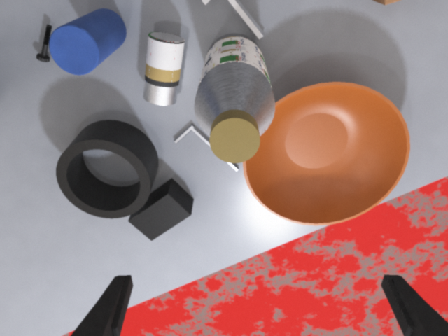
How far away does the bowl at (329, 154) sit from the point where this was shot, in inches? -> 16 in
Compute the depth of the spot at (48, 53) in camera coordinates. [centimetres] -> 36 cm
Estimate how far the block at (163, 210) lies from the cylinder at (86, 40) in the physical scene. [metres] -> 0.21 m
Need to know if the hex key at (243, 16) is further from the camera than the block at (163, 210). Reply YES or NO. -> NO
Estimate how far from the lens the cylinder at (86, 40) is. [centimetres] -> 27 cm
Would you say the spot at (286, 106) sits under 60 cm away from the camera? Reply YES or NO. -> YES
